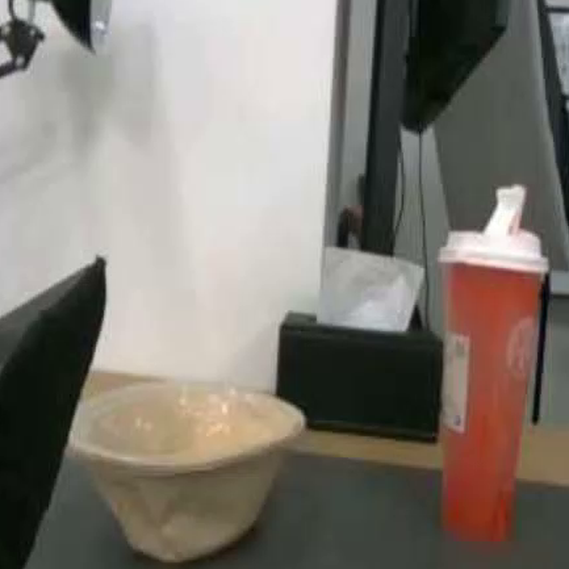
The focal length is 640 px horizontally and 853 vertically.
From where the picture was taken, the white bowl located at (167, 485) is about 41.1 cm away.
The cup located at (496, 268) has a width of 7.0 cm.
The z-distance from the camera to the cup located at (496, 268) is 48.7 cm.
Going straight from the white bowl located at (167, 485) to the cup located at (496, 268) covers 26.9 cm.
